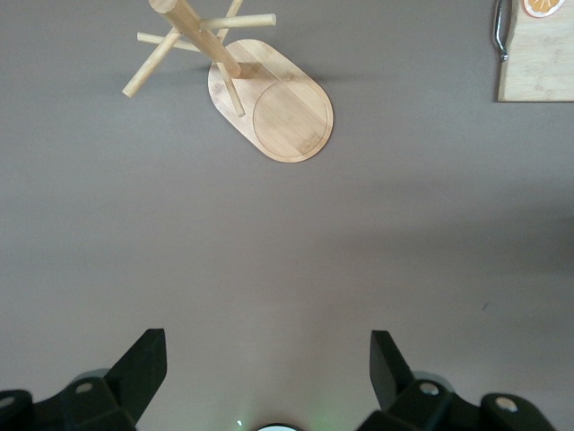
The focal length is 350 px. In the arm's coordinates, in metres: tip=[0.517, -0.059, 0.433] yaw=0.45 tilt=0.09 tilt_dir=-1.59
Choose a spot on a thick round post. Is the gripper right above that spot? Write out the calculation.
Thick round post: at (190, 27)
Going straight down, the gripper lands at: (294, 211)
Error right in the picture ≈ -0.086 m
Error up in the picture ≈ 0.213 m
Picture right, in the arm's axes = (cos(yaw), sin(yaw)) = (cos(0.45), sin(0.45)) = (0.900, 0.435)
Picture up, in the arm's axes = (-sin(yaw), cos(yaw)) = (-0.435, 0.900)
Move = error right · picture right + error up · picture up = -0.086 · (0.900, 0.435) + 0.213 · (-0.435, 0.900) = (-0.170, 0.154) m
New position = tip + move = (0.517, -0.059) + (-0.170, 0.154) = (0.347, 0.095) m
Length of the move = √((-0.170)² + 0.154²) = 0.229 m
Lined up (within 0.02 m)? 0.229 ≥ 0.02, so no
